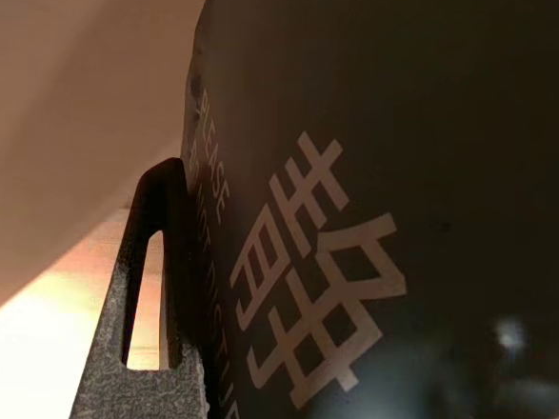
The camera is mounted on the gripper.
viewer distance to the spot at column 3, row 361 (millimetres) = 877
the spot at column 91, row 104 depth estimate (millimetres) = 365
less depth (the spot at column 43, row 106 vs the spot at column 58, row 387) = spot at column 43, row 106
nearest to cam (the spot at column 10, row 119|the spot at column 86, row 192) = spot at column 10, row 119
the spot at column 52, row 367 distance from viewpoint (millimetres) = 925
straight-line distance the spot at column 52, row 367 to the spot at column 3, row 361 (millimetres) = 80
estimated 3D distance, the spot at column 43, row 106 to the spot at column 58, row 387 (millimetres) = 693
